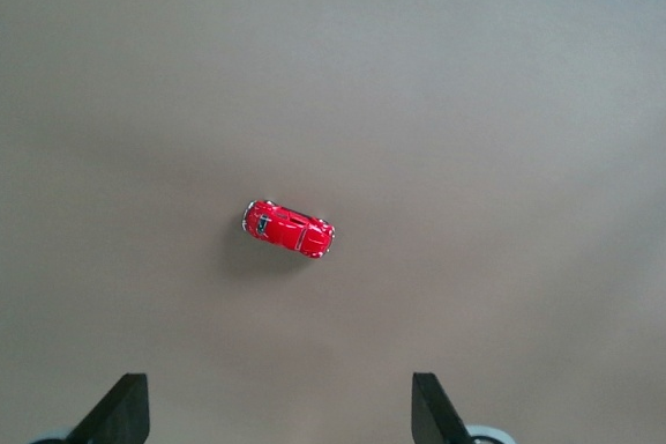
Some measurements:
Q: Distance the end effector must still advance to come level with the glossy red beetle toy (cm)?
A: Something like 36.7 cm.
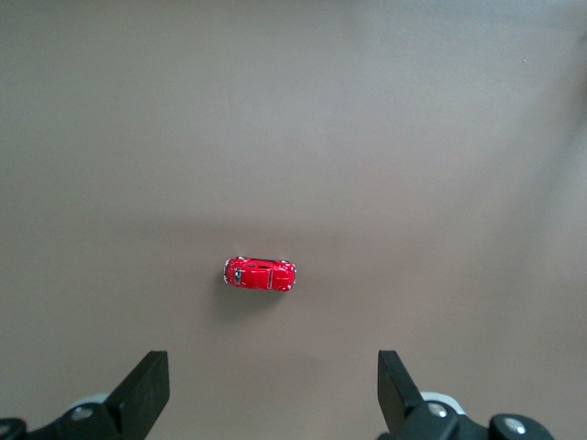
Q: Distance the end effector must still advance to come level with the glossy red beetle toy (cm)?
A: Something like 36.8 cm.
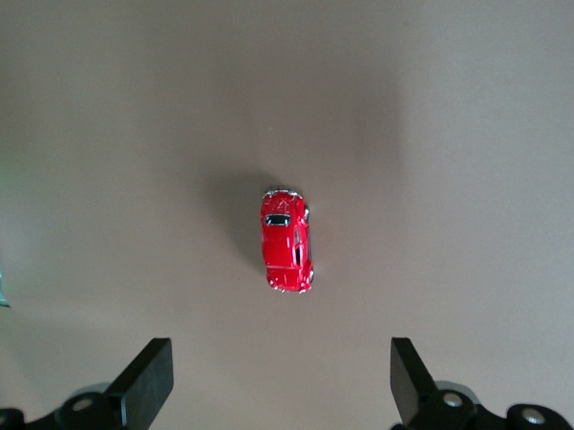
Q: Distance the end effector must still advance to come level with the glossy red beetle toy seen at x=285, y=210 (cm)?
A: Something like 19.1 cm.
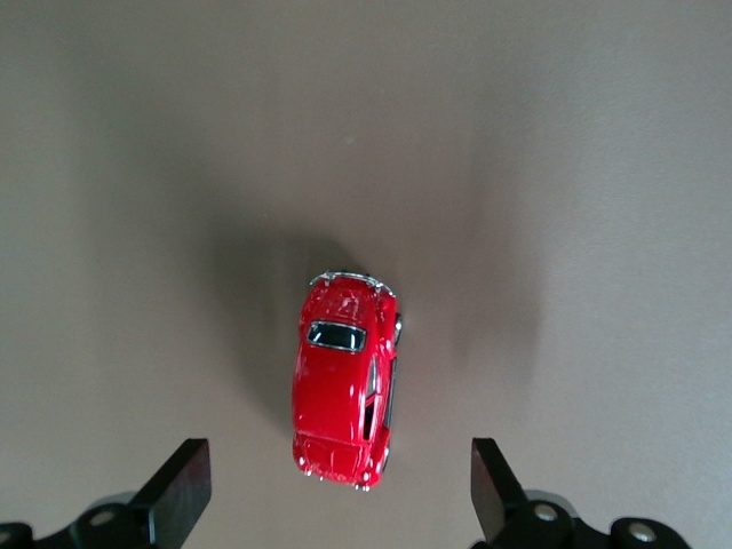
Q: Distance the end effector must still advance to come level with the toy seen at x=349, y=317 (cm)?
A: Something like 3.4 cm.
